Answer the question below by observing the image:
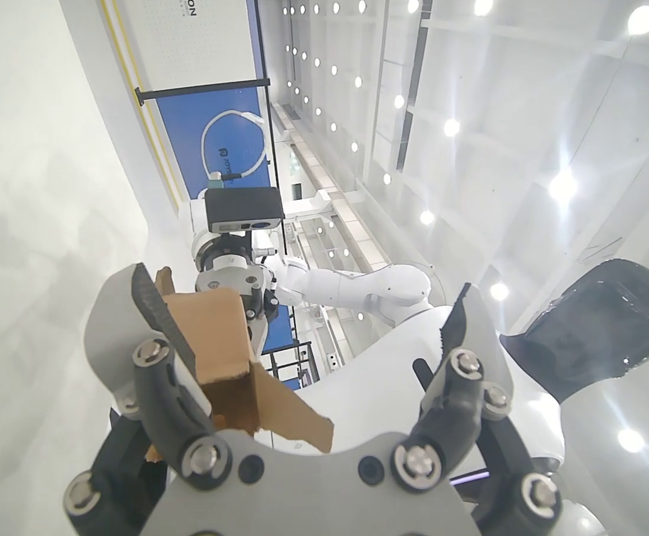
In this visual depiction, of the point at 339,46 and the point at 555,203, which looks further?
the point at 339,46

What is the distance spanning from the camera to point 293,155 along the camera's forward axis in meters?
7.620

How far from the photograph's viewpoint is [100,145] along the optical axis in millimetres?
451

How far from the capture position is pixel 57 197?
32.0cm

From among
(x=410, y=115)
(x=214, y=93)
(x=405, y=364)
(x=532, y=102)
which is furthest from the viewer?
(x=410, y=115)

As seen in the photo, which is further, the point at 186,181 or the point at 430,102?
the point at 430,102

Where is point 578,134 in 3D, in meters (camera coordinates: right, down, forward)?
(3.018, -1.592, 3.255)

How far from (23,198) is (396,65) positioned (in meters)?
6.374

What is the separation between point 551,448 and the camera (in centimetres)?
37.0

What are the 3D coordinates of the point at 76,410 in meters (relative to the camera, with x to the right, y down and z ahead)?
(-0.277, 0.160, 0.286)

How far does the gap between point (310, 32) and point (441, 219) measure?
19.288 feet

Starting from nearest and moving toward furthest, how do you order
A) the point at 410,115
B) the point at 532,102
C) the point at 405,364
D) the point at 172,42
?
the point at 405,364 < the point at 172,42 < the point at 532,102 < the point at 410,115

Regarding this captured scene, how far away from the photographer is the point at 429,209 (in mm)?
5400

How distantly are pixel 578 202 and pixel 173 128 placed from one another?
15.590 ft

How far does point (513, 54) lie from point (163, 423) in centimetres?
511.1

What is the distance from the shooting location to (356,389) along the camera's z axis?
1.526ft

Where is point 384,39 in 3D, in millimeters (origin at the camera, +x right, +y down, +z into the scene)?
(1138, -4306, 5221)

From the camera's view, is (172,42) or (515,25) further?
(515,25)

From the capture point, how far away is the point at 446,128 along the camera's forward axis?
4665 mm

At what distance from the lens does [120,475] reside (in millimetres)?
63

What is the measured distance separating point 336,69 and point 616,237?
20.733ft

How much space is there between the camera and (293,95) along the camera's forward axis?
805.2 centimetres

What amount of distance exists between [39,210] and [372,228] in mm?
6534
